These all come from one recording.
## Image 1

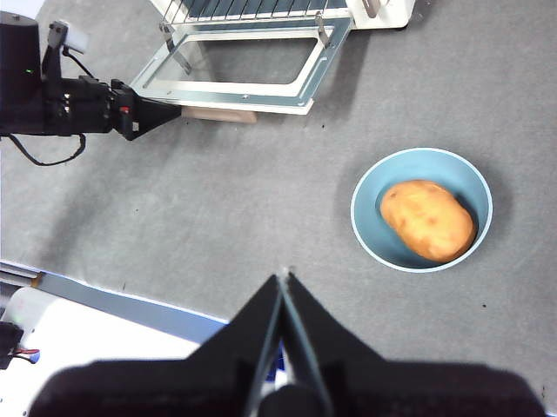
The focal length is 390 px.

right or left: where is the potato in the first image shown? right
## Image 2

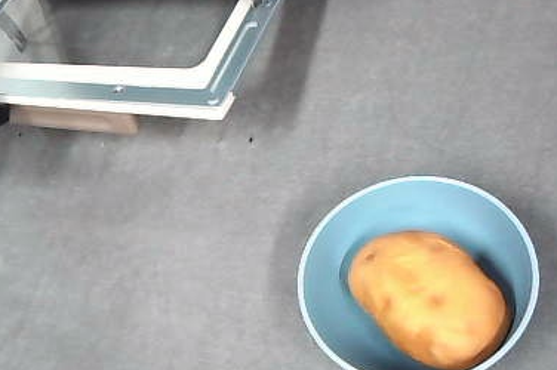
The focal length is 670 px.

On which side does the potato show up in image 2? right
